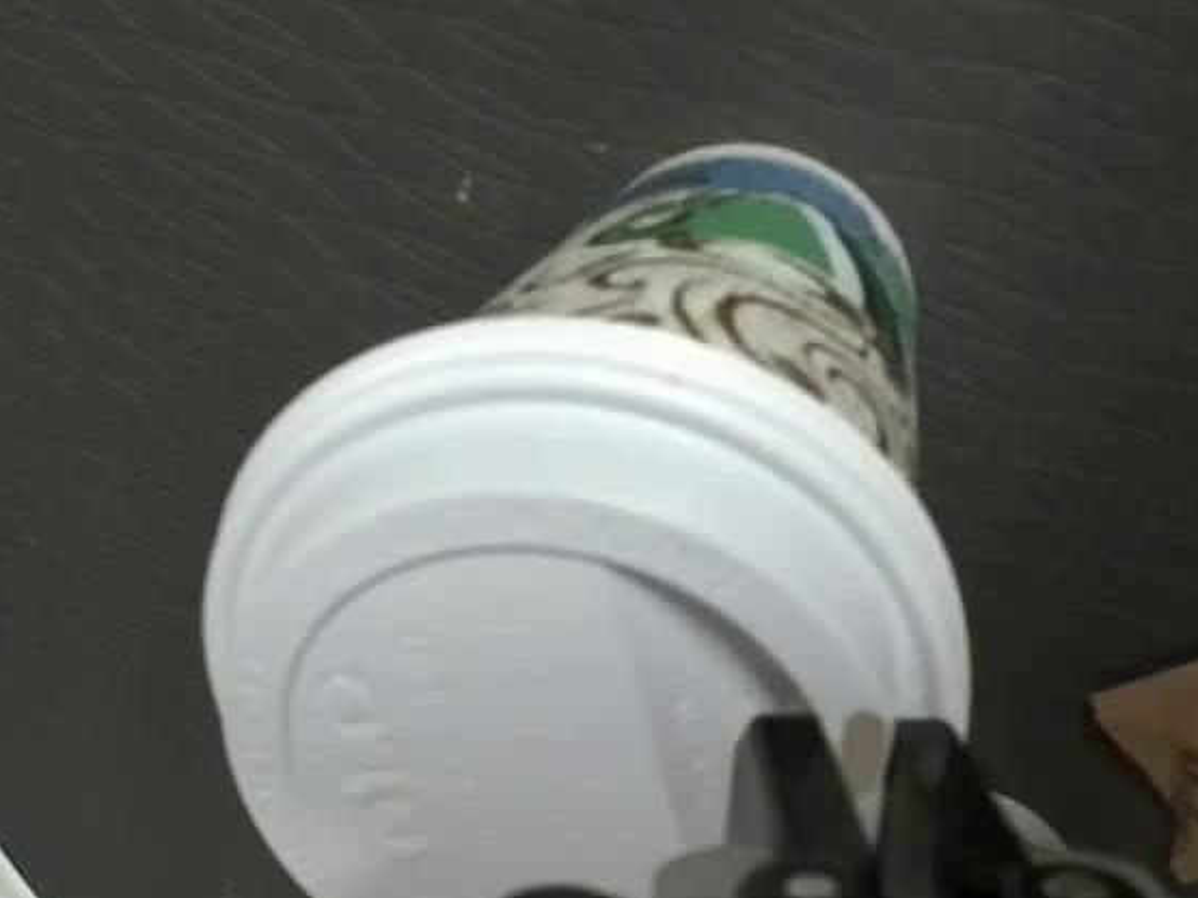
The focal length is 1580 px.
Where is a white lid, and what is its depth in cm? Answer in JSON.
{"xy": [573, 549], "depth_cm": 16.2}
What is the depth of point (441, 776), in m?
0.180
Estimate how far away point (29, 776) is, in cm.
41.1
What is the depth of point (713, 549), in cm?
15.9
